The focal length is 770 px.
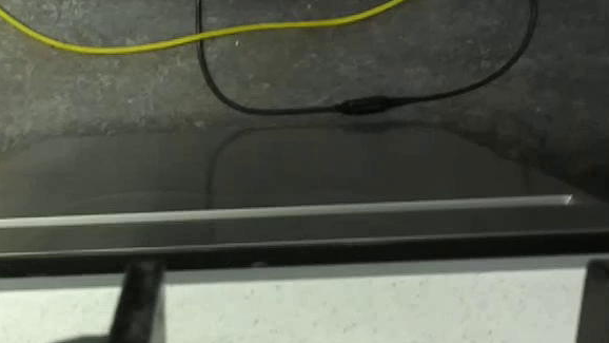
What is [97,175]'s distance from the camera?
32.48 inches

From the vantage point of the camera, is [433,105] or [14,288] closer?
[14,288]

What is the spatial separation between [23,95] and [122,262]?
2.903 ft

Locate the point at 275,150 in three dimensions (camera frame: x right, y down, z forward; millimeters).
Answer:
(-39, -27, 1001)

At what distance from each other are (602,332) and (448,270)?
324 mm

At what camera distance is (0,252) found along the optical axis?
50.2 centimetres

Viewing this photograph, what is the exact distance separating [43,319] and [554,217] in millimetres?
359

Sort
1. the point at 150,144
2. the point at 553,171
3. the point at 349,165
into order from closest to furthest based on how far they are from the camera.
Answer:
the point at 349,165 < the point at 150,144 < the point at 553,171

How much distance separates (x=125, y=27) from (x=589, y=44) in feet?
2.611

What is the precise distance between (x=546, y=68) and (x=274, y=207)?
912mm

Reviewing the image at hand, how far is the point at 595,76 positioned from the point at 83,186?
0.986m

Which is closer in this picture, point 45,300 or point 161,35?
point 45,300

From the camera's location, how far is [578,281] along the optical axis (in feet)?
1.582

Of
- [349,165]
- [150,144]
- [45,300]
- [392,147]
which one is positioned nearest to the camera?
[45,300]

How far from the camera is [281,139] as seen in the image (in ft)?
3.637

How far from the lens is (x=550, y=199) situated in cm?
64.0

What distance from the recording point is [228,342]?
0.476 m

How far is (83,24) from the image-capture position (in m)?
1.275

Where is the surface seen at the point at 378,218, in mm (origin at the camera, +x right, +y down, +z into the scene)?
(53, 35, 572)

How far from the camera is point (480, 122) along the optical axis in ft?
4.603

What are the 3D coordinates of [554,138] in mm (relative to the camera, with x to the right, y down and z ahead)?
(436, -57, 1423)

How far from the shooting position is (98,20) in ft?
4.186
